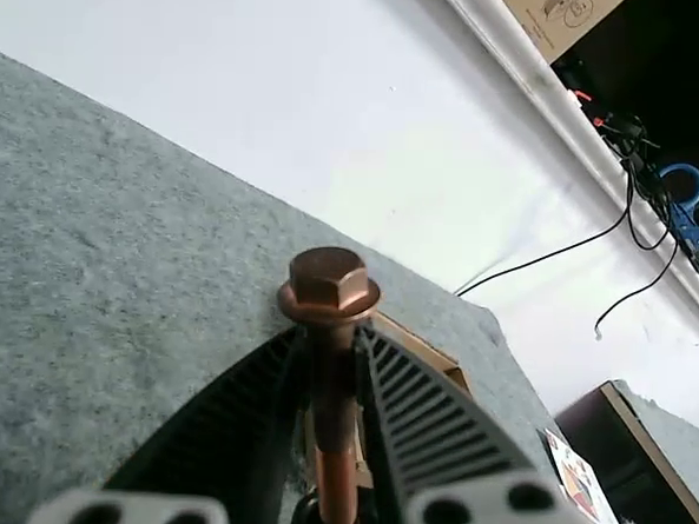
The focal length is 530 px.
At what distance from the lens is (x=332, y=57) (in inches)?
18.16

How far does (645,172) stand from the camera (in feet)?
2.40

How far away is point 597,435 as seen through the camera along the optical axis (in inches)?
44.43

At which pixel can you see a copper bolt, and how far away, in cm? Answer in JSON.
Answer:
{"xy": [328, 326], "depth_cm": 11.1}

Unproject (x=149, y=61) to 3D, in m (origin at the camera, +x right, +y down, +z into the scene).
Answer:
(-0.154, -0.154, 0.411)

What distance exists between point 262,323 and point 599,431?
1.01 m

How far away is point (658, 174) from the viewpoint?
2.499ft

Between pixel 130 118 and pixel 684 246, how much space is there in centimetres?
78.5

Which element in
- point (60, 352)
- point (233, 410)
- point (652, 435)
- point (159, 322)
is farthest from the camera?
point (652, 435)

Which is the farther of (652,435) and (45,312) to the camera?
(652,435)

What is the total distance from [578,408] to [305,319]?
3.958ft

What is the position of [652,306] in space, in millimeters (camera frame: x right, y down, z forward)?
(542, 80, 958)

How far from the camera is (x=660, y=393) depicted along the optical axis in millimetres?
1267

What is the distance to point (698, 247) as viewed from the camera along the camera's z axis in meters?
0.83

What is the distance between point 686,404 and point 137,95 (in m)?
1.49

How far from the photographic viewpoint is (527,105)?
577 mm

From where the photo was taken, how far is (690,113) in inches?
33.03

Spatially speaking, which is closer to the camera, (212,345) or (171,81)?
(212,345)
